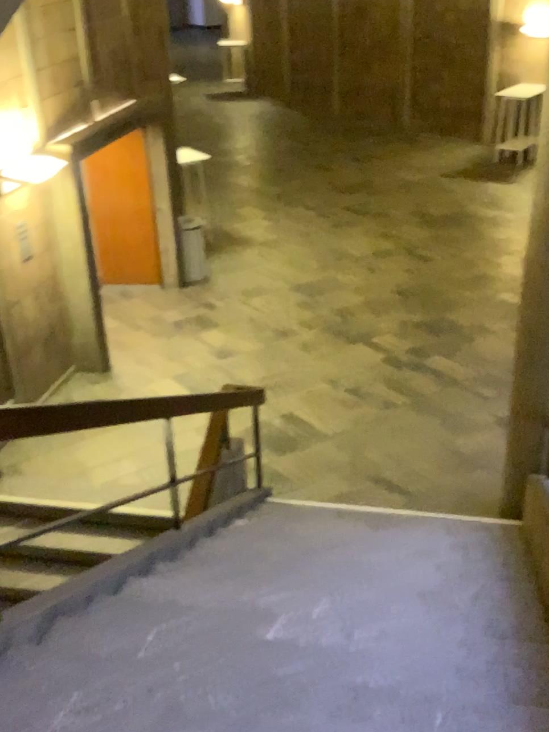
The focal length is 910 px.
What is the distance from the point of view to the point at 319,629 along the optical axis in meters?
3.57

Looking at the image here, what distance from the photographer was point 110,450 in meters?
4.16

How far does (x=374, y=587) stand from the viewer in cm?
426

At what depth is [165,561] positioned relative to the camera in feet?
14.9

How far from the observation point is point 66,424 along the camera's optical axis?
10.8 feet

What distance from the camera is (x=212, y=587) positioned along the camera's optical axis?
4.15 m

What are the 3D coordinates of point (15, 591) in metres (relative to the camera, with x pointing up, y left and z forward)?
(-0.85, 0.97, 3.45)

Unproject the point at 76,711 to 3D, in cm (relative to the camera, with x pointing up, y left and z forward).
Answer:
(-100, 58, 265)

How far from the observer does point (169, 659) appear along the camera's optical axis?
315cm

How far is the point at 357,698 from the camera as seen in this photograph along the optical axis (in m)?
2.85

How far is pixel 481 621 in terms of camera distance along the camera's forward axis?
3.76m
